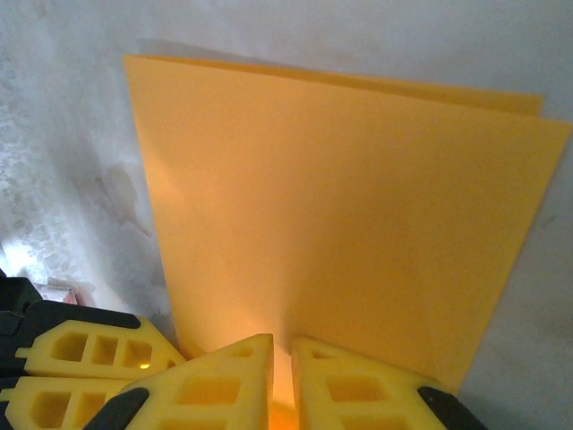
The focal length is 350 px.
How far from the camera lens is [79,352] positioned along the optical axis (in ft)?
0.438

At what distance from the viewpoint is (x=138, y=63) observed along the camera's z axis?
0.096 meters

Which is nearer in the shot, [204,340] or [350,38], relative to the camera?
[350,38]

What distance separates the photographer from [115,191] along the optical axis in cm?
14.4

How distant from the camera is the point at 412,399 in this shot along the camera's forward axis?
0.060 metres

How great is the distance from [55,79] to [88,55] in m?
0.043

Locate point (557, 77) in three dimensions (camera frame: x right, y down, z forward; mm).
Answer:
(31, -16, 40)

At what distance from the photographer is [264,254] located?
0.088 meters

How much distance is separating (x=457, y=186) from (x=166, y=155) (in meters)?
0.080

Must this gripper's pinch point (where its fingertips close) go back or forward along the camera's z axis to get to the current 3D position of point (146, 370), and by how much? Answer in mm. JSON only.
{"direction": "forward", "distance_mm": 39}

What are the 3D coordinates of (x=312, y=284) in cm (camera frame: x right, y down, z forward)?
(0.6, 1.5, 8.0)

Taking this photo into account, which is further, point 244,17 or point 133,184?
point 133,184

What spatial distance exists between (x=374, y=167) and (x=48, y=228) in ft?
0.915

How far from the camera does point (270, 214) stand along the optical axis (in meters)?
0.081

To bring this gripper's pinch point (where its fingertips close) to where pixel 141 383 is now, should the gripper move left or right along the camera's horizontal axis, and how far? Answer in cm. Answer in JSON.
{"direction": "left", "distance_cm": 2.8}

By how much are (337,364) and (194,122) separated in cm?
6.6

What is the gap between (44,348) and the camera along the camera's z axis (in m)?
0.121

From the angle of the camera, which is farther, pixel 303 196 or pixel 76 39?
pixel 76 39

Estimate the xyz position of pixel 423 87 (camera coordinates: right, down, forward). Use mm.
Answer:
(20, -19, 50)

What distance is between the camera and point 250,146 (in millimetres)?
78

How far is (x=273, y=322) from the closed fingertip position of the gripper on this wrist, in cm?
0.9

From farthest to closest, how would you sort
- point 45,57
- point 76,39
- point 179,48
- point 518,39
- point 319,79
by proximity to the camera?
point 45,57 → point 76,39 → point 179,48 → point 319,79 → point 518,39

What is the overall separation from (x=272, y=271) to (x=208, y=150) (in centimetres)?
3.4

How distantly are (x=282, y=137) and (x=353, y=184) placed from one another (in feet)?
0.059

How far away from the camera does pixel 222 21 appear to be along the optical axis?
73mm

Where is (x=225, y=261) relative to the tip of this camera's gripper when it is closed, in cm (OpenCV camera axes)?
(-1.8, -2.3, 0.7)

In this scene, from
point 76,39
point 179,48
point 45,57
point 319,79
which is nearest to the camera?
point 319,79
